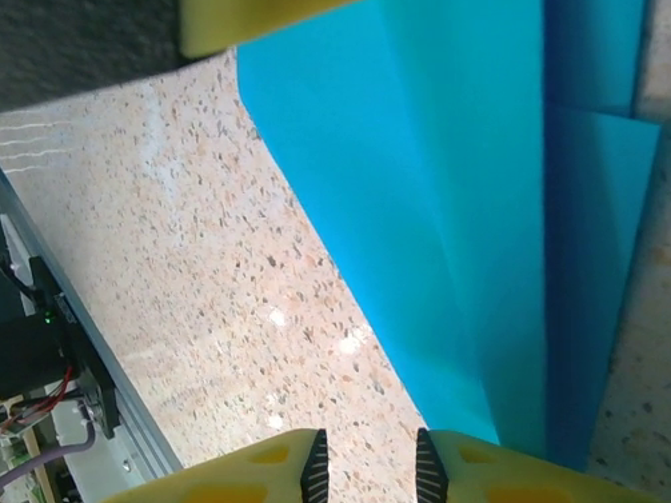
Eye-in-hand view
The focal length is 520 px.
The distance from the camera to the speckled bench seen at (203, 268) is 20.0 cm.
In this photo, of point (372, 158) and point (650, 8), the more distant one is point (372, 158).
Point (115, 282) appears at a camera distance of 31.6 cm.
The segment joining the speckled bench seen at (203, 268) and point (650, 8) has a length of 16.8 cm.
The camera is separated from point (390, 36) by 9.0 cm.
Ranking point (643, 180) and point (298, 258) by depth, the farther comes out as point (298, 258).
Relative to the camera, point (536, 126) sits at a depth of 7.3 cm.
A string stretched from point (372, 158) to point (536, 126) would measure 4.0 cm.
